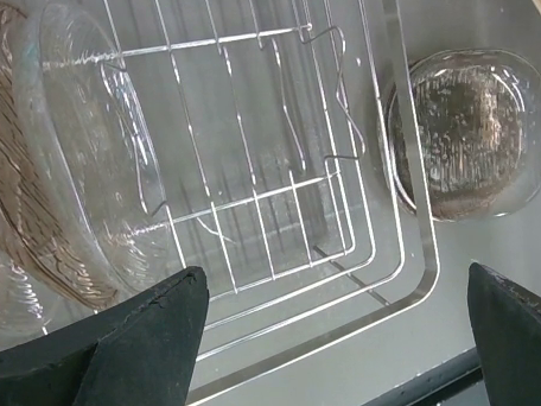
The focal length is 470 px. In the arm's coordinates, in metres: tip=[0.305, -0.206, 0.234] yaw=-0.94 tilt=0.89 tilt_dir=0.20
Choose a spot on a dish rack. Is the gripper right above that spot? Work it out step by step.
Dish rack: pixel (256, 38)
Going straight down, the gripper lands at: (202, 220)
Error right in the image ~ 0.042 m
Error up in the image ~ 0.134 m
Image right, in the arm's axes = (cos(yaw), sin(yaw)) = (cos(-0.94), sin(-0.94)) = (0.590, -0.808)
Image up, in the arm's axes = (-sin(yaw), cos(yaw)) = (0.808, 0.590)
Move = error right * image right + error up * image up = 0.042 * (0.590, -0.808) + 0.134 * (0.808, 0.590) = (0.133, 0.045) m
Goal = tip + move = (0.305, -0.206) + (0.133, 0.045) = (0.438, -0.161) m
Length of the move = sqrt(0.133**2 + 0.045**2) = 0.140 m
Lined up (within 0.02 m)? 0.140 >= 0.02, so no
